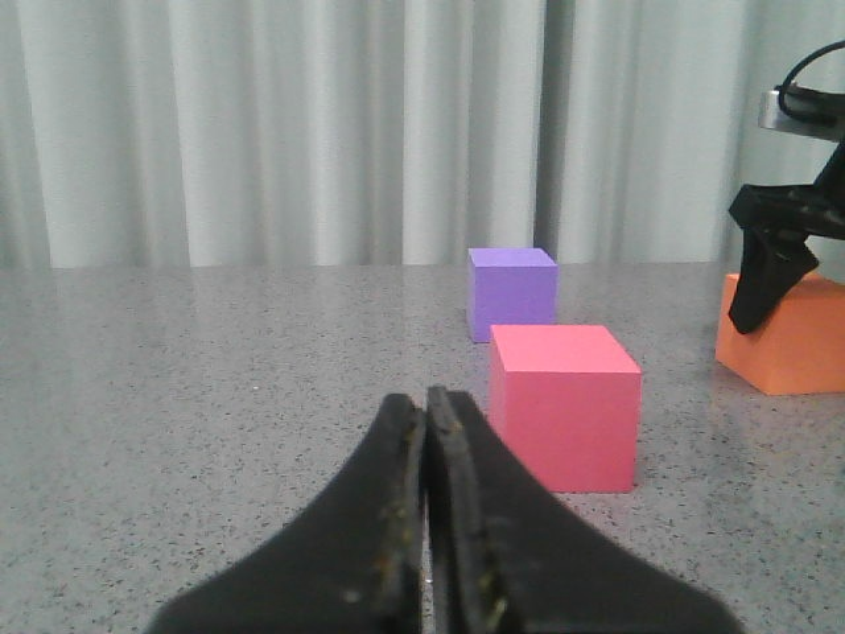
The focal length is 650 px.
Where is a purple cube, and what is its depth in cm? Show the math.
Pixel: (511, 280)
Endpoints: (469, 295), (555, 295)
Size in the image = 555 − 469 = 86 px
Physical size ≈ 6.3 cm
Distance from the camera = focal length × physical size / size in the image = 650 × 6.3 / 86 = 47.6 cm
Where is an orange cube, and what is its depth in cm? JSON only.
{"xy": [794, 355], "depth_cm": 39.9}
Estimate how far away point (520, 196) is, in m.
0.713
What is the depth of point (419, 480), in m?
0.097
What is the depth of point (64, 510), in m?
0.287
